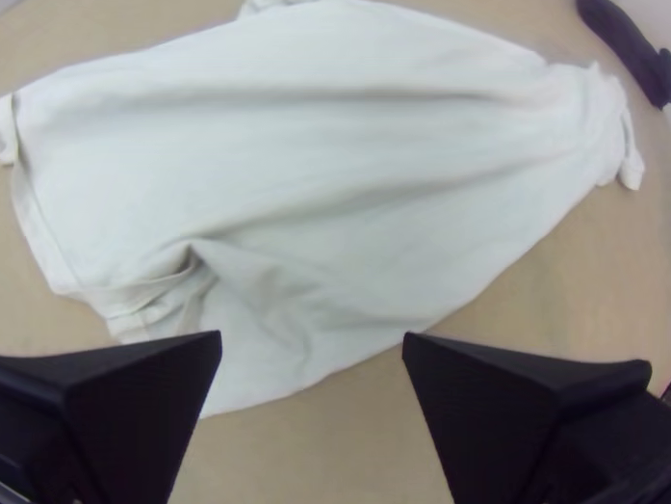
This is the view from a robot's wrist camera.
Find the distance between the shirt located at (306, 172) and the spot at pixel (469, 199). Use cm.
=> Just about 12.1 cm.
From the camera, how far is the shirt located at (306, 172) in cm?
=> Estimated at 21.2 cm.
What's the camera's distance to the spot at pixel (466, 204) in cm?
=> It's about 23.1 cm away.
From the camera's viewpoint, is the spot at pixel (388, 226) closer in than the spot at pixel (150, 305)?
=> no
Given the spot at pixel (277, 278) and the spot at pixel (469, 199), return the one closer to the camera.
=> Pretty sure it's the spot at pixel (277, 278).
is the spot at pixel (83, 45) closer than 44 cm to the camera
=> yes
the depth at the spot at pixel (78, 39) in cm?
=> 19.4 cm from the camera.
